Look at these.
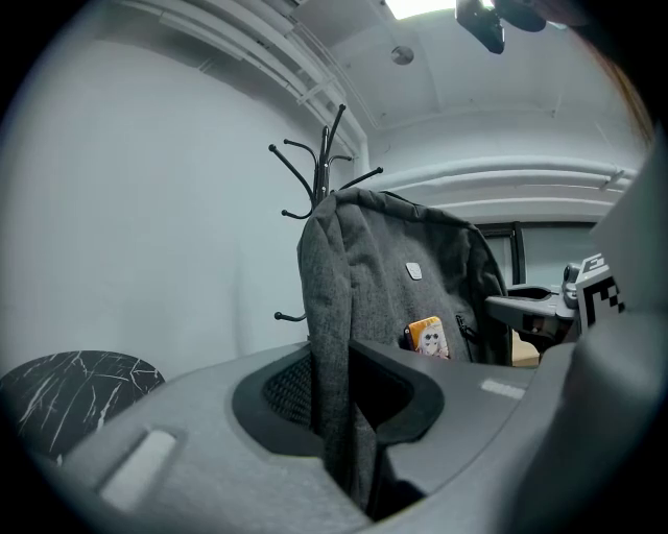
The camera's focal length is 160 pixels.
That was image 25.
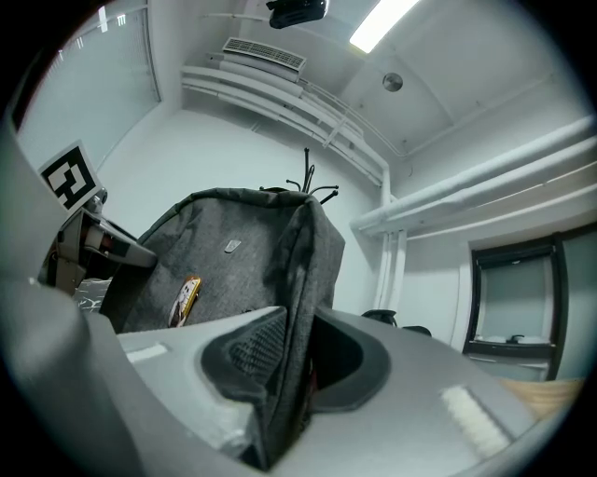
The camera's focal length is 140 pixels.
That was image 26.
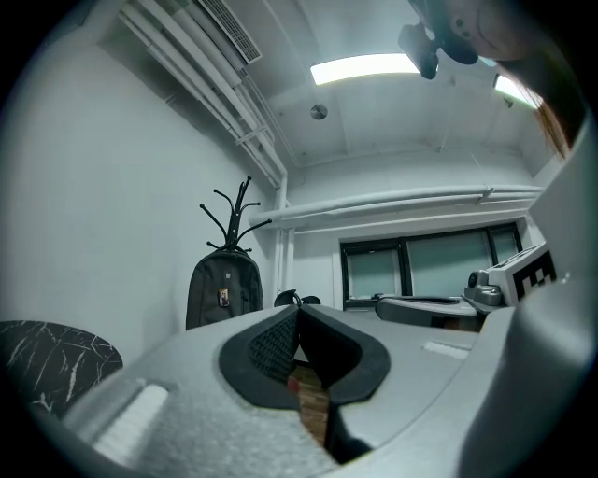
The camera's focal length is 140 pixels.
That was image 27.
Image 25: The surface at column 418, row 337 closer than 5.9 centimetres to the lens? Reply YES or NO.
NO
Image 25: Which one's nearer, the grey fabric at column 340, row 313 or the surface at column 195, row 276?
grey fabric at column 340, row 313
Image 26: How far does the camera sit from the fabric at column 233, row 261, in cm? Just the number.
15.3
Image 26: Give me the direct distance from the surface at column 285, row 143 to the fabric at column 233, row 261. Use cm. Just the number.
181.2
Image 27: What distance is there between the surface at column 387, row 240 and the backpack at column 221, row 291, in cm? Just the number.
211.4
